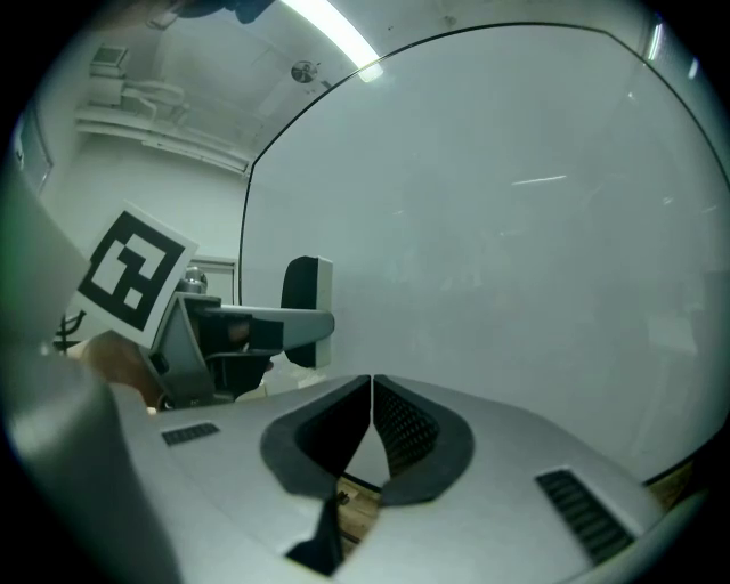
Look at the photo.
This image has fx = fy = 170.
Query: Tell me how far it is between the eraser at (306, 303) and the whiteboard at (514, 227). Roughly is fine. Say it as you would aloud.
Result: twenty-one centimetres
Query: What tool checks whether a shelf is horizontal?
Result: A spirit level
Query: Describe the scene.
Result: A gripper with dark textured fingers faces a big whiteboard in a white-walled room. To the left, another device with a square black-and-white marker on it is next to a black and white block. A bright strip light shines overhead.
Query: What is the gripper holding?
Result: The gripper at the bottom of the photo isn't holding anything.
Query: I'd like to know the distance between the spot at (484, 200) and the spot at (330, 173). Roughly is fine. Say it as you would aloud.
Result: twenty-three centimetres
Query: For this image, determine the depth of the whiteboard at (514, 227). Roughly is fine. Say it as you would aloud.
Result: twelve centimetres
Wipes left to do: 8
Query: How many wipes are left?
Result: 8 wipes
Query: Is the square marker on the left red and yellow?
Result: No, the square marker on the left is black and white.
